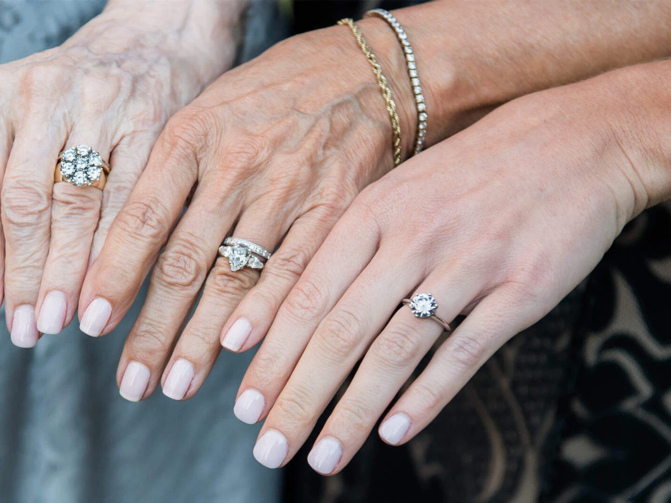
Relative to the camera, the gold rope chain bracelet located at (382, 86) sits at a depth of 366 millimetres.
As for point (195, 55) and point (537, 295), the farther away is point (195, 55).
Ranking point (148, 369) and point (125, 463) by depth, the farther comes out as point (125, 463).
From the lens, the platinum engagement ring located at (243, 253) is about 336 millimetres away.
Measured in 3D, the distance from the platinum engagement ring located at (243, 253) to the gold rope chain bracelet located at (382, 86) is 93 millimetres.
